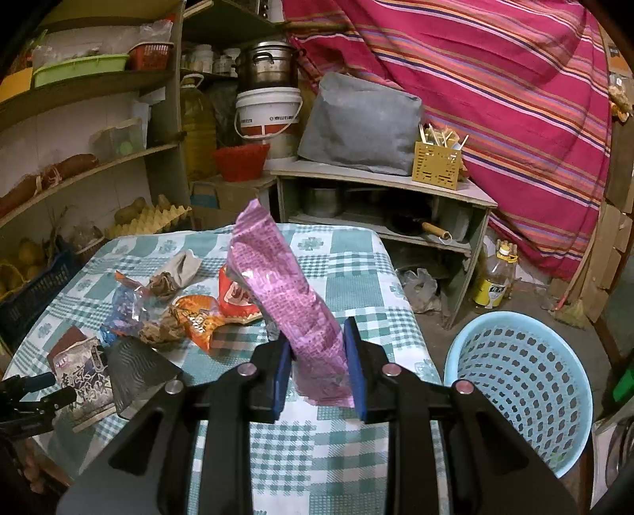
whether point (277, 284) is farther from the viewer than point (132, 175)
No
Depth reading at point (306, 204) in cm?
94.6 cm
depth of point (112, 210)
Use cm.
70.1 cm
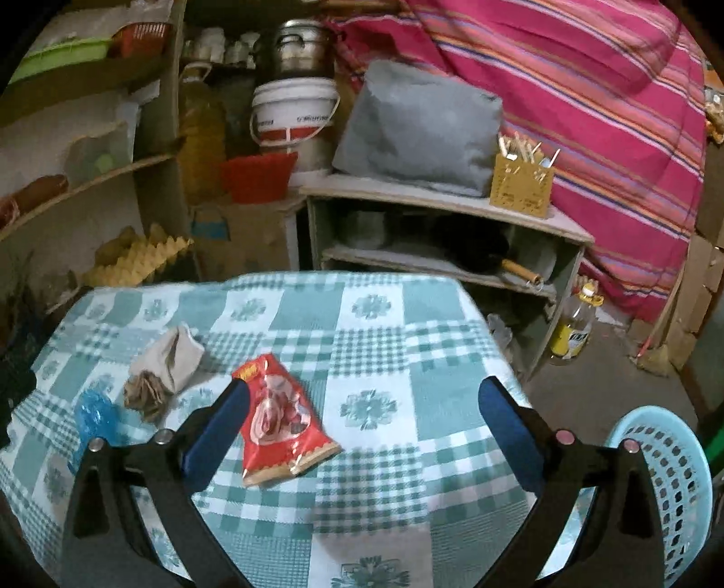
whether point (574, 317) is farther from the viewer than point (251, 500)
Yes
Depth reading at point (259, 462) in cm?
16.3 cm
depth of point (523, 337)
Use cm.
83.7 cm
